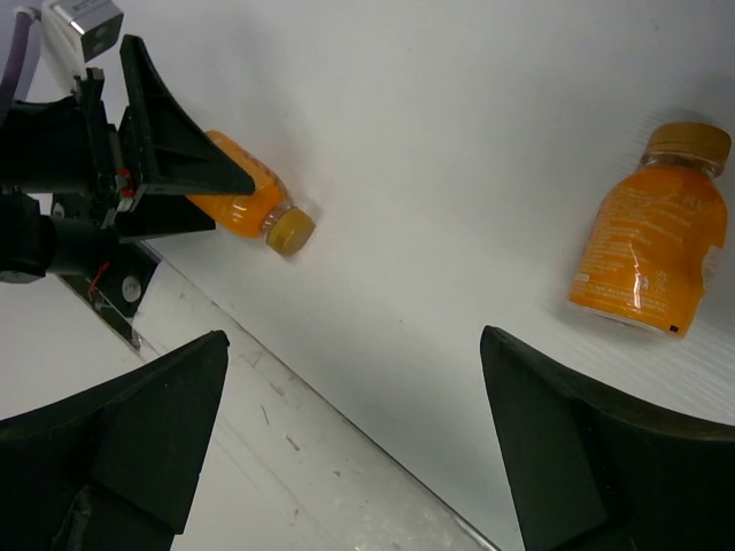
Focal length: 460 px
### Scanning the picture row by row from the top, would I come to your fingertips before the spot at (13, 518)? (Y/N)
Y

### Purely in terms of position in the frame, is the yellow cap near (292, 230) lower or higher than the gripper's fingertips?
higher

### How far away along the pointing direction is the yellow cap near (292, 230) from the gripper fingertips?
around 18.5 centimetres

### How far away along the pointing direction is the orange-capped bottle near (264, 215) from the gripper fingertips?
around 18.9 centimetres

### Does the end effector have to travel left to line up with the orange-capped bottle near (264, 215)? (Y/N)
Y

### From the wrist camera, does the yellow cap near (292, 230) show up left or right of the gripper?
left

